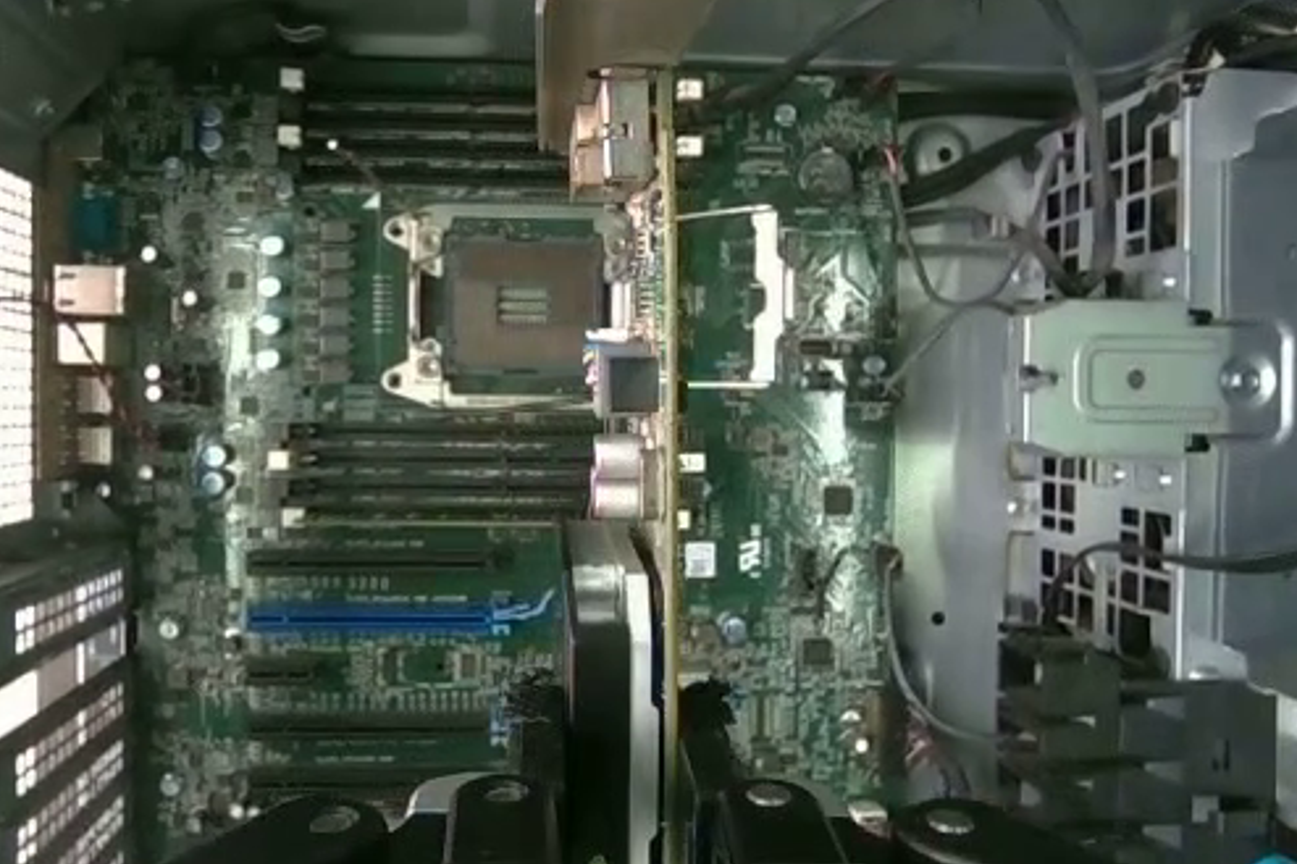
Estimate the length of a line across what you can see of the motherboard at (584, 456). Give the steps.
Physical size ≈ 29.7 cm
Endpoints: (85, 456), (888, 456)
Apparent size = 888 - 85 = 803 px
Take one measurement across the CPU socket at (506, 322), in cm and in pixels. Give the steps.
Physical size ≈ 7.5 cm
Endpoints: (506, 206), (506, 405)
Apparent size = 405 - 206 = 199 px
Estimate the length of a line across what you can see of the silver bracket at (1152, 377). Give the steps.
Physical size ≈ 4.7 cm
Endpoints: (1152, 303), (1152, 455)
Apparent size = 455 - 303 = 152 px
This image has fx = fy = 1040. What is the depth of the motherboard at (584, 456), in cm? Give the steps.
Depth = focal length × physical size / apparent size = 1040 × 29.7 / 803 = 38.5 cm
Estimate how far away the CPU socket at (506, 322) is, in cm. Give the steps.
Depth = focal length × physical size / apparent size = 1040 × 7.5 / 199 = 39.2 cm
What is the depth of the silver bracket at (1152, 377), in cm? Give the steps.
Depth = focal length × physical size / apparent size = 1040 × 4.7 / 152 = 32.2 cm
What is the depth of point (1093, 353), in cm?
31.8
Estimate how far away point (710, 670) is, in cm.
39.4
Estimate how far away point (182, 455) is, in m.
0.382
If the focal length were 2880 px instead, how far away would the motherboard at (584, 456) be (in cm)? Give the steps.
Depth = focal length × physical size / apparent size = 2880 × 29.7 / 803 = 106.5 cm
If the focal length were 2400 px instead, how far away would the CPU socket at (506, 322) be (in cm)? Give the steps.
Depth = focal length × physical size / apparent size = 2400 × 7.5 / 199 = 90.5 cm
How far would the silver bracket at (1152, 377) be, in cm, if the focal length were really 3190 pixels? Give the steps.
Depth = focal length × physical size / apparent size = 3190 × 4.7 / 152 = 98.6 cm
